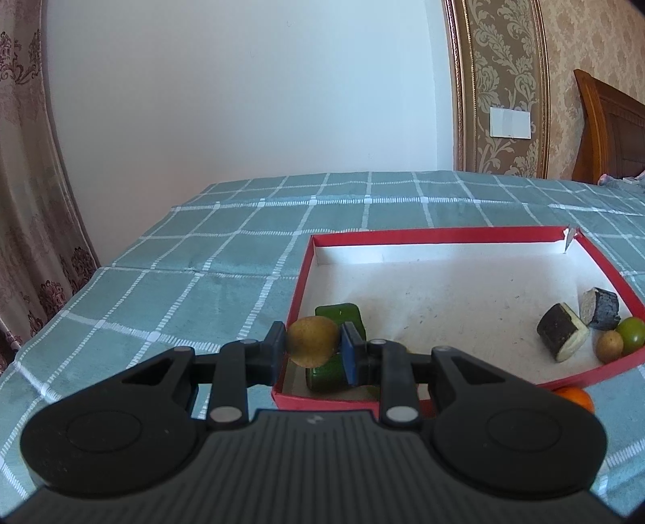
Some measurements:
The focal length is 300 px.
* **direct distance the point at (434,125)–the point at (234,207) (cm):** 64.3
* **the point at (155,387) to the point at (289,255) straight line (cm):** 28.5
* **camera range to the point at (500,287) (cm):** 24.7
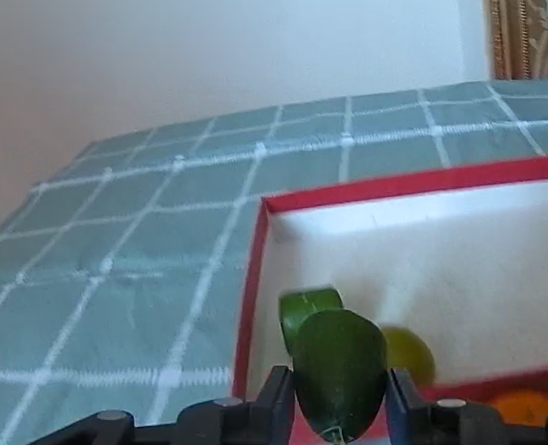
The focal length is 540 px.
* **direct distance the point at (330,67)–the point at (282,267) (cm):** 63.0
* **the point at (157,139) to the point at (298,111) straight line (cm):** 18.8
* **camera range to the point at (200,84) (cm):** 87.3
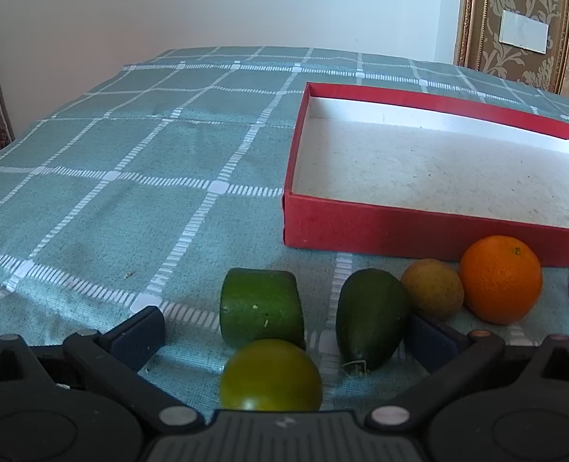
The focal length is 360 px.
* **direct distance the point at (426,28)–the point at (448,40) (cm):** 6.7
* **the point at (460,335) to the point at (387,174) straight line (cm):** 16.7
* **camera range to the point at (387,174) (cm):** 24.9
